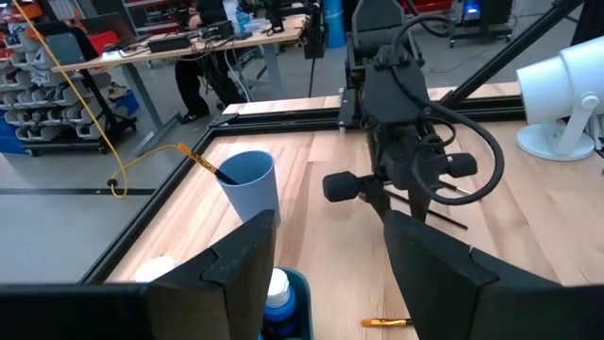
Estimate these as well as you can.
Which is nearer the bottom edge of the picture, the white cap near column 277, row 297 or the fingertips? The white cap near column 277, row 297.
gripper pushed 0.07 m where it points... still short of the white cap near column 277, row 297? Yes.
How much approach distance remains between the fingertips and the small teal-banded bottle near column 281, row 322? Roughly 0.118 m.
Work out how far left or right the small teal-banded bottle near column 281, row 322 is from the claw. Left: 0.031 m.
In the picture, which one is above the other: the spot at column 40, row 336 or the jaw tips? The jaw tips.
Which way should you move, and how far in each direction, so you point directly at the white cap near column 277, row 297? Left: 0.033 m, down: 0.135 m.
